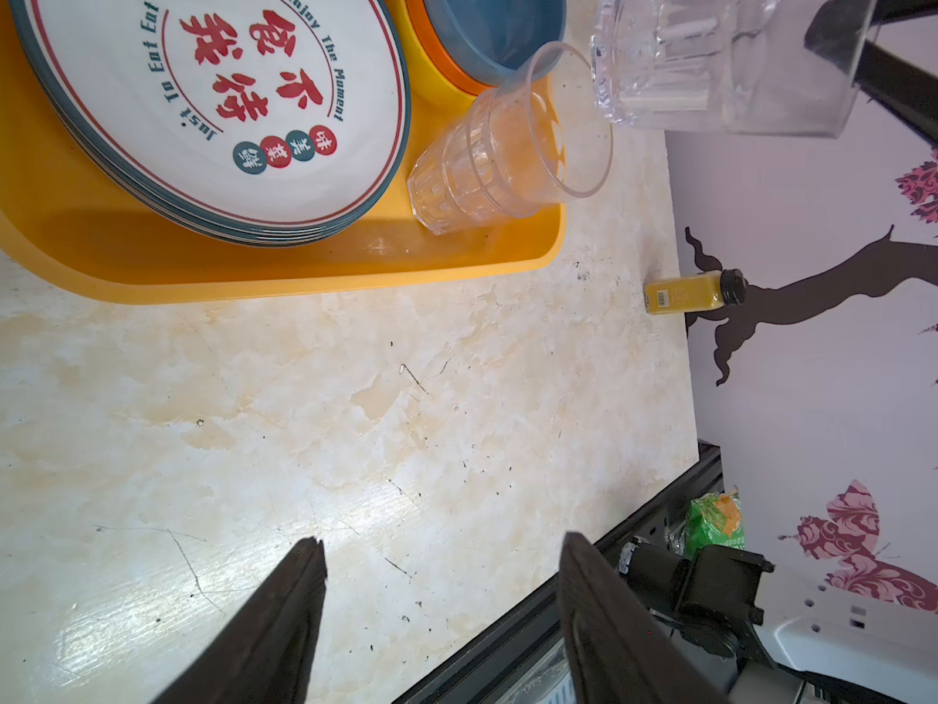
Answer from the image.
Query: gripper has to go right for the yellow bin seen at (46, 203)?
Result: nope
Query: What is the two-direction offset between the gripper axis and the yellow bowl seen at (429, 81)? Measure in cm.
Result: 0.1cm to the left, 11.4cm up
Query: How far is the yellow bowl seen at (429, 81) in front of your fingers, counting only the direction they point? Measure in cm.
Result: 27.3cm
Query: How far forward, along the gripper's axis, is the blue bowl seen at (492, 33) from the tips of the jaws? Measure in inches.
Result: 12.1in
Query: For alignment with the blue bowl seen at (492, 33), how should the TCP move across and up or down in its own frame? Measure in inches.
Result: 1.9in to the right, 5.8in up
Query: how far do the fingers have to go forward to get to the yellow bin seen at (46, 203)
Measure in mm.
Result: 147mm
